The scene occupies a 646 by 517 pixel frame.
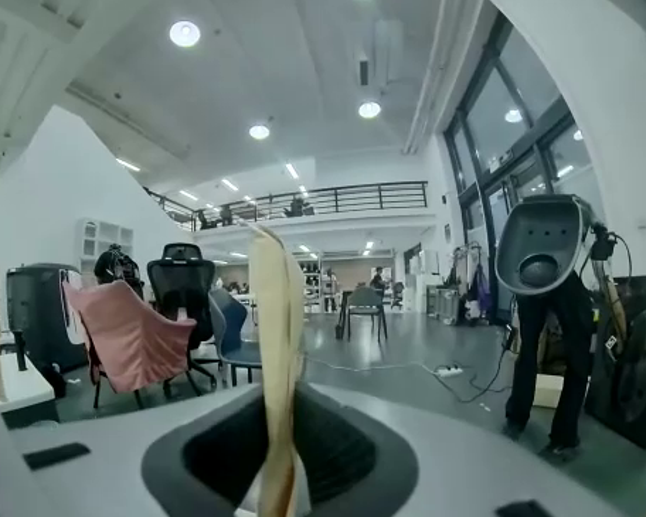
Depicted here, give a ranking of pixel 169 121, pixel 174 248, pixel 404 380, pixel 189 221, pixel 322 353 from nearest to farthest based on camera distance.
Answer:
pixel 174 248 < pixel 404 380 < pixel 322 353 < pixel 169 121 < pixel 189 221

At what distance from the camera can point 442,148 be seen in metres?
4.722

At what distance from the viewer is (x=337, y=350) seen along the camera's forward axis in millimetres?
2504

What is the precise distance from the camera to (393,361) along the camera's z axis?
206.8cm

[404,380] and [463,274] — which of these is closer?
[404,380]

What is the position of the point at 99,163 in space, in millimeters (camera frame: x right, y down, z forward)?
(-3472, -1686, 2205)

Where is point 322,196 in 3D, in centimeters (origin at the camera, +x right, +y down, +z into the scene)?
(0.5, -182.3, 622.9)

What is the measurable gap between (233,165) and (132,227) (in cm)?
466.6

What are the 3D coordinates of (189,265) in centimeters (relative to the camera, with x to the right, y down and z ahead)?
(-98.3, 3.7, 138.6)

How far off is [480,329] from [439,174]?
3571 mm

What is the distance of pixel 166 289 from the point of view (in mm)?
1323

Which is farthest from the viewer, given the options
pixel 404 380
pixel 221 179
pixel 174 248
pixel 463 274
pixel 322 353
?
pixel 221 179

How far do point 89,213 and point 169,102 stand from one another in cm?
399.5

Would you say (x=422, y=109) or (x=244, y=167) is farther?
(x=244, y=167)

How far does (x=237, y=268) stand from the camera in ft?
22.123

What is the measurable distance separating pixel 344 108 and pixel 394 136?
1.637 meters

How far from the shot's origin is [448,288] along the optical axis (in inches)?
164.60

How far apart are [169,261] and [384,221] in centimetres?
527.4

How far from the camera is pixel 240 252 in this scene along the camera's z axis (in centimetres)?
672.7

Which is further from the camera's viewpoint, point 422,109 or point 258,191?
point 258,191

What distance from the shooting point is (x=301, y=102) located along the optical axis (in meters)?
5.005

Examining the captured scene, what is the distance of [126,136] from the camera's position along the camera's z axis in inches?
176.73

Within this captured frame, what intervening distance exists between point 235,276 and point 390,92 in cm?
682.6
